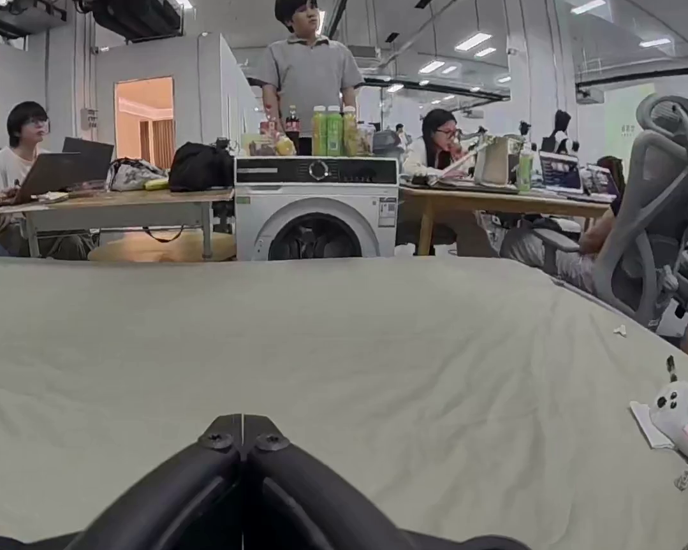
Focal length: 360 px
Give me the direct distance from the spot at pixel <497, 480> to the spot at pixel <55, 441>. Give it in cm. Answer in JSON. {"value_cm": 42.5}
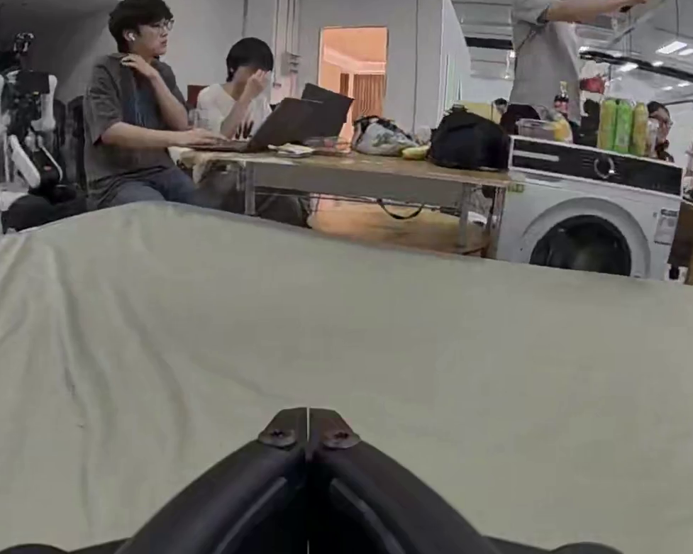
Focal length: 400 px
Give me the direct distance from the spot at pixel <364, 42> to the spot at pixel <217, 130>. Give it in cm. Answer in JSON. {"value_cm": 522.5}
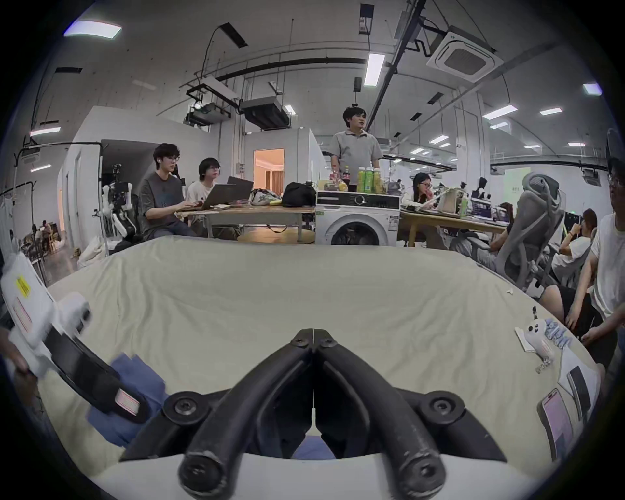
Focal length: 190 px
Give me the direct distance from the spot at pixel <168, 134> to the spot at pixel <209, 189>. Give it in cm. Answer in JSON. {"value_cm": 398.9}
